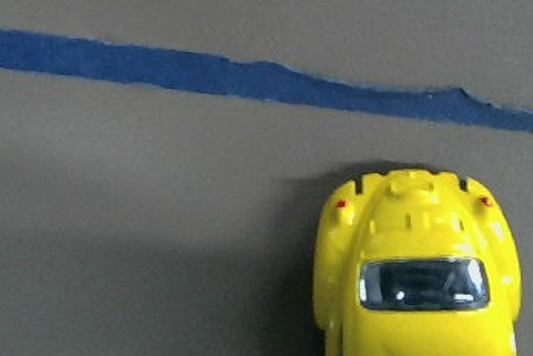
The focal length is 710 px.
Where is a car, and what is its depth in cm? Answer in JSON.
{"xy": [417, 272], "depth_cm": 14.5}
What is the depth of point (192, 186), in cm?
17.8
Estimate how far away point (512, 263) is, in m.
0.155
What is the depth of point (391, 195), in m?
0.159
